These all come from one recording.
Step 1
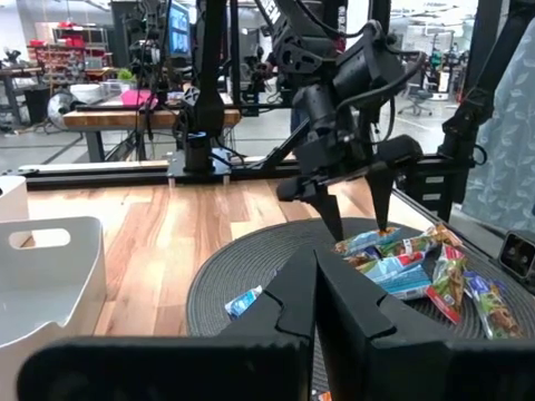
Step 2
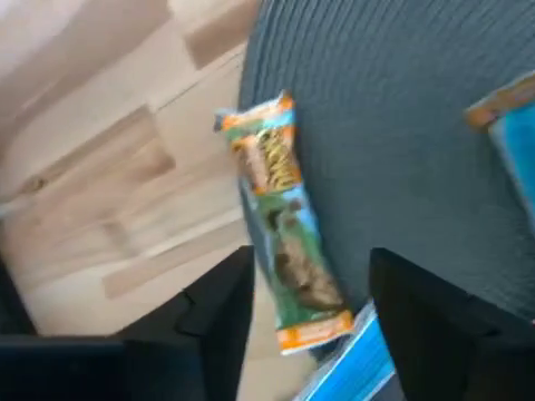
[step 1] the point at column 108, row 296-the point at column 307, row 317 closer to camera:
point at column 307, row 317
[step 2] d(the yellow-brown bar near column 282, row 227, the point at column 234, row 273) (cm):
11.2
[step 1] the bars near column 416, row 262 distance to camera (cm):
41.0
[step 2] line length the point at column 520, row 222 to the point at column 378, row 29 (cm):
12.0
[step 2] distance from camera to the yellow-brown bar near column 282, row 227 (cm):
19.6
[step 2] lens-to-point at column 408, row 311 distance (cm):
7.9
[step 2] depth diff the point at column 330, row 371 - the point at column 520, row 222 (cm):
2.7
